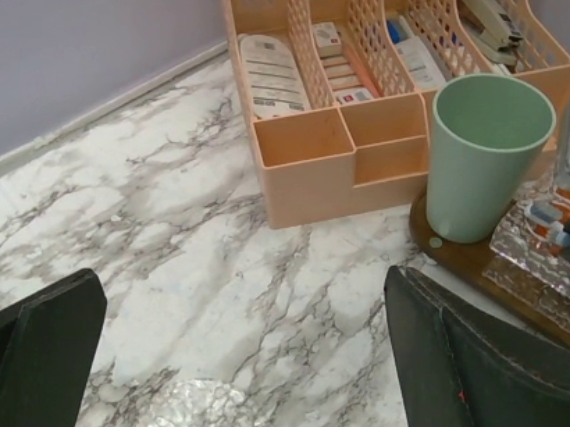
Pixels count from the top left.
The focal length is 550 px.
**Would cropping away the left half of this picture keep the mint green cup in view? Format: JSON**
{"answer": "yes"}

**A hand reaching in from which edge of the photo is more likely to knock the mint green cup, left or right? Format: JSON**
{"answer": "right"}

